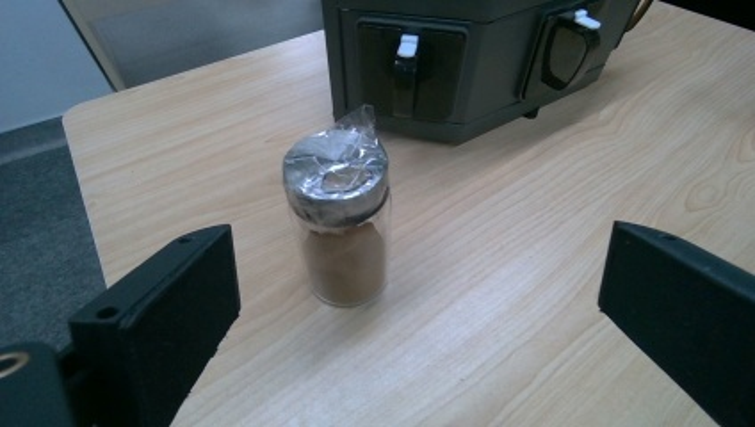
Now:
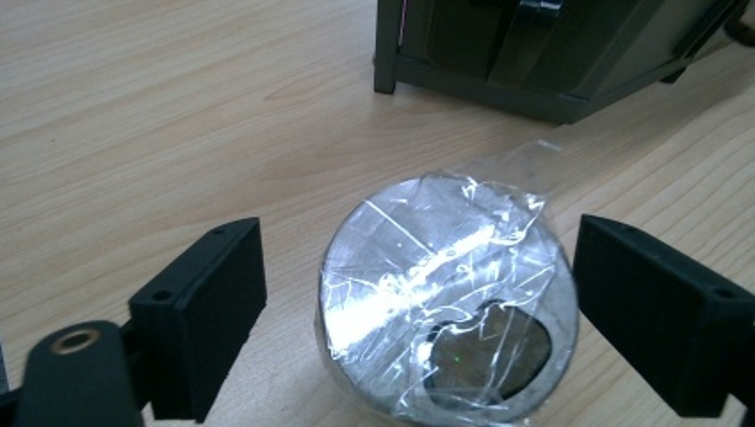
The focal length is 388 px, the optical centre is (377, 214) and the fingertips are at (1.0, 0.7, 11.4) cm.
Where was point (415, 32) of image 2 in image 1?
[354, 94]
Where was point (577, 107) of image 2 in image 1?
[459, 130]
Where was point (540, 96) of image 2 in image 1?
[434, 125]
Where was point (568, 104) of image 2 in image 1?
[454, 126]
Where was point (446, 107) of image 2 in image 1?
[383, 139]
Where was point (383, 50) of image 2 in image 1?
[337, 107]
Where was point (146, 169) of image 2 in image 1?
[190, 183]
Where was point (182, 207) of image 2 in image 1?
[212, 202]
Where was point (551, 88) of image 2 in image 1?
[435, 117]
